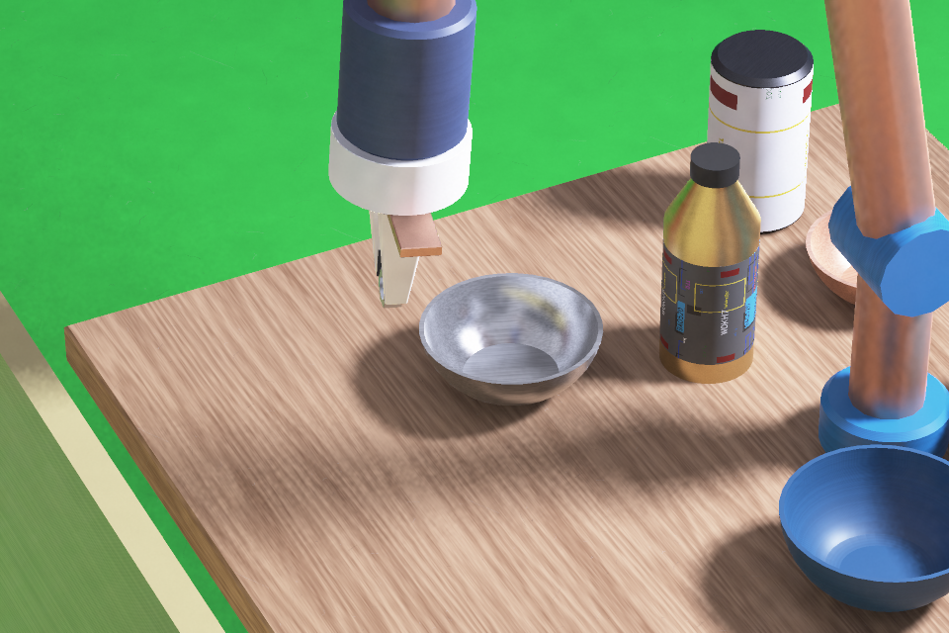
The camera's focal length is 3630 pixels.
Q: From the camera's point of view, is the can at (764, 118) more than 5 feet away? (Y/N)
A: Y
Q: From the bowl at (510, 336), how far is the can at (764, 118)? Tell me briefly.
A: Close to 0.7 feet.
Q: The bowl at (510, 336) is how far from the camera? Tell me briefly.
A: Somewhere near 7.5 feet.
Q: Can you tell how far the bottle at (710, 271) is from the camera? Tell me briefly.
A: Roughly 7.2 feet.
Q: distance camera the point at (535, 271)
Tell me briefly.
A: Roughly 7.7 feet from the viewpoint.
